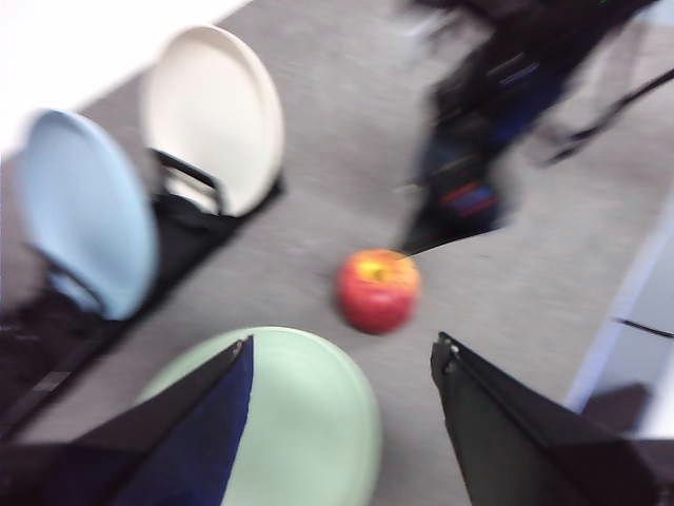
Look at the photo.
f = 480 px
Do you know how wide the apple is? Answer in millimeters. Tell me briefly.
The apple is roughly 72mm across.
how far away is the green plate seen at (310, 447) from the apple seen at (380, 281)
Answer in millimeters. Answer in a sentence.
A string stretched from the apple seen at (380, 281) to the green plate seen at (310, 447) would measure 147mm.
